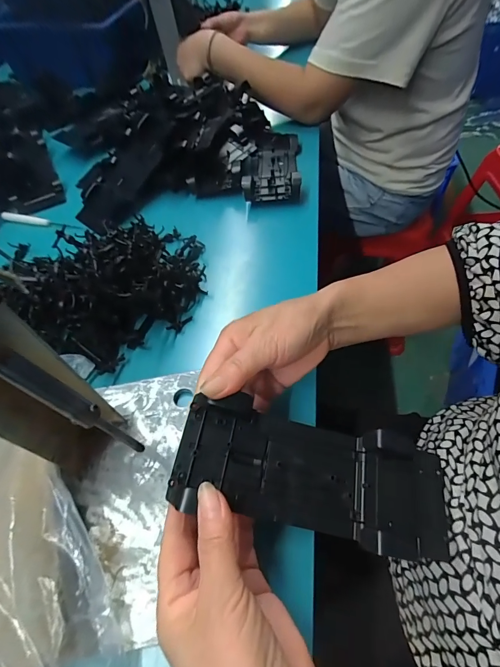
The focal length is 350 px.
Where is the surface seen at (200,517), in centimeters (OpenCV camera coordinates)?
(-2.8, 10.6, 20.0)

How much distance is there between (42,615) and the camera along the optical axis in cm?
21.1

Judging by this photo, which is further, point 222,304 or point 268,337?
point 222,304

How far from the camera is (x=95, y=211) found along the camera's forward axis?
0.500 meters

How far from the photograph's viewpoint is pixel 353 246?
83.9 centimetres

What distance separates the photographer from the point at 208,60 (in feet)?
1.898

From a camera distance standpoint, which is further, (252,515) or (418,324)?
(418,324)

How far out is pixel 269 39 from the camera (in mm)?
781

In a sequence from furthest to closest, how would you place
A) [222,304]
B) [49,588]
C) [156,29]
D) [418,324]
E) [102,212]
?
[156,29] → [102,212] → [222,304] → [418,324] → [49,588]

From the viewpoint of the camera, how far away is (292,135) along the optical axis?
1.846 feet

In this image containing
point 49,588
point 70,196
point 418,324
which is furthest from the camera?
point 70,196

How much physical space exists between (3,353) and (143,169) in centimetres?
42.9

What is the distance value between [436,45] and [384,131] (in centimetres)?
13.6

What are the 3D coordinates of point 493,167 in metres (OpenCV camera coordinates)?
(0.698, -0.475, 0.988)

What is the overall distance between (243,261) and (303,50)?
2.264ft

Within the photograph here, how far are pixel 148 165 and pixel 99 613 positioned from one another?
0.506 metres

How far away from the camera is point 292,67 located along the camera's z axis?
54.5cm

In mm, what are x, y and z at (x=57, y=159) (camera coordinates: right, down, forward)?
(-329, -297, 592)

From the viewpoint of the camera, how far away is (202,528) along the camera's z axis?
0.644 ft

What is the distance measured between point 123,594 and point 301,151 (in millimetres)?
588

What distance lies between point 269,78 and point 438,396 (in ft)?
3.240

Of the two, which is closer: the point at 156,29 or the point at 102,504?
the point at 102,504

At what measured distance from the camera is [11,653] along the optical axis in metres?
0.202
